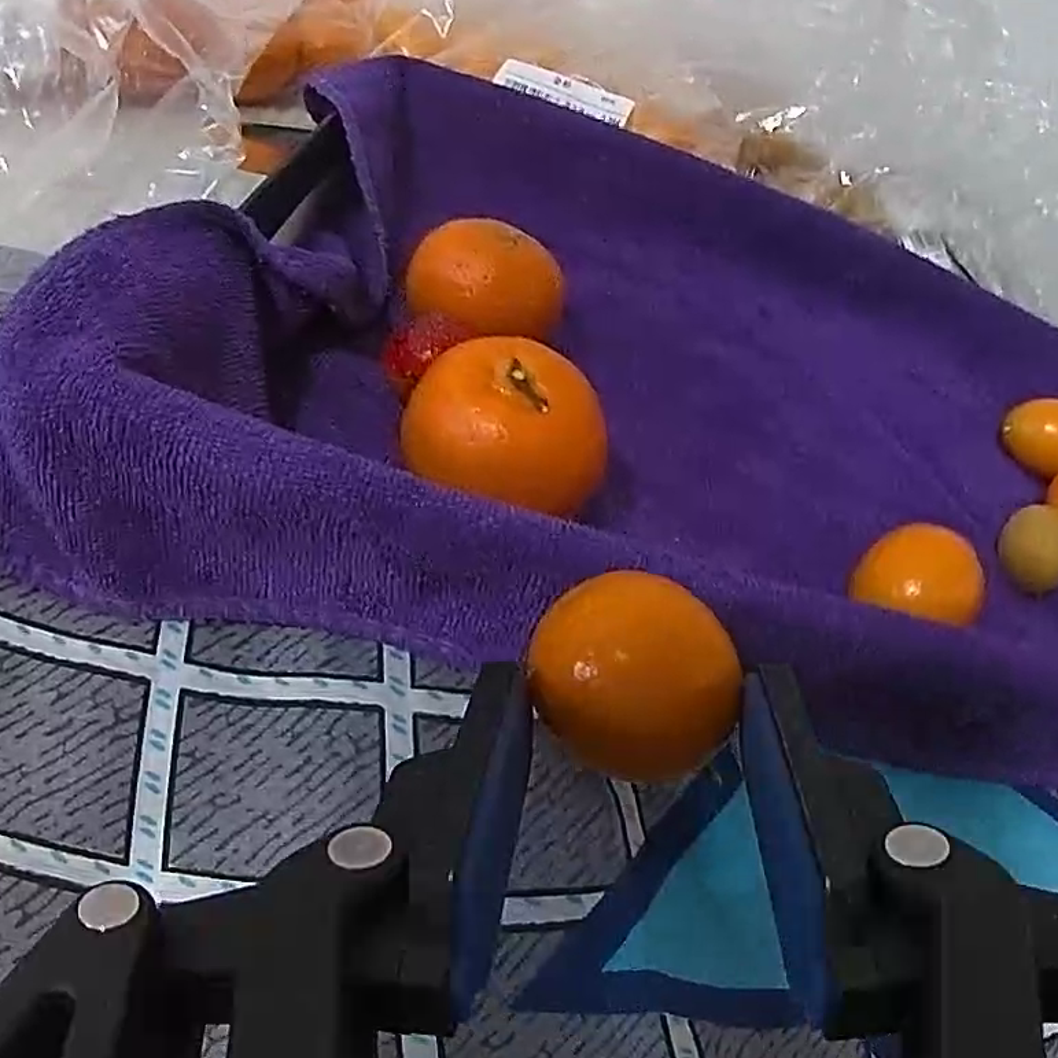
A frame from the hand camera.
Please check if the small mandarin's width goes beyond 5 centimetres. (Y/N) N
